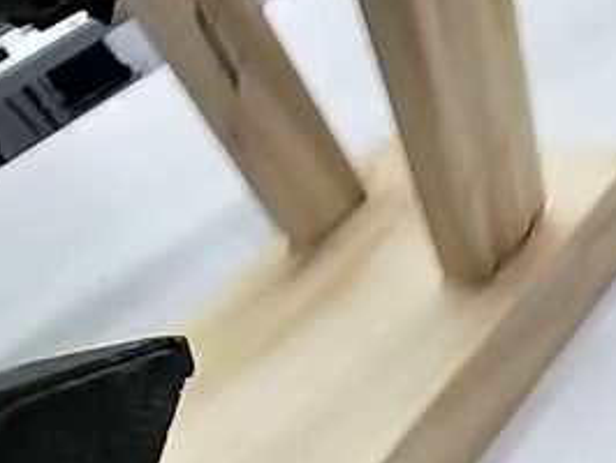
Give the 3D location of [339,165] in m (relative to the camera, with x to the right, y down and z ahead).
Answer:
(0.013, -0.026, 0.289)

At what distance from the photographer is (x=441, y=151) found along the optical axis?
0.184 meters

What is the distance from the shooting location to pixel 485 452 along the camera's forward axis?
0.625ft

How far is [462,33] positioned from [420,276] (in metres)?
0.082

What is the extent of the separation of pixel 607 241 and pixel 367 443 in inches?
3.89

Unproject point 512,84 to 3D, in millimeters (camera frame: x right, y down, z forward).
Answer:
(56, -41, 192)

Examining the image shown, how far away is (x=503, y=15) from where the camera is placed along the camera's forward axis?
0.599 ft

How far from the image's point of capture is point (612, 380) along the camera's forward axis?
18.3 centimetres

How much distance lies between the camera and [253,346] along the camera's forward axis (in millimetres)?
253

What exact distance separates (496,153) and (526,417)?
0.251 feet

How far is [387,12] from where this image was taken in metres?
0.169

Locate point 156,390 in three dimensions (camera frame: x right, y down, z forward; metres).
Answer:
(-0.019, 0.021, 0.099)

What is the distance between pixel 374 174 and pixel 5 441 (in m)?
0.249

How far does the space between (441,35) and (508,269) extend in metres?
0.071

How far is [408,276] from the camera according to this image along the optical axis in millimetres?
232

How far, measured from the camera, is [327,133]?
0.285m

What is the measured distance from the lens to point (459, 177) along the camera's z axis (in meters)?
0.187

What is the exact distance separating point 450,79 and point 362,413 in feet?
0.297
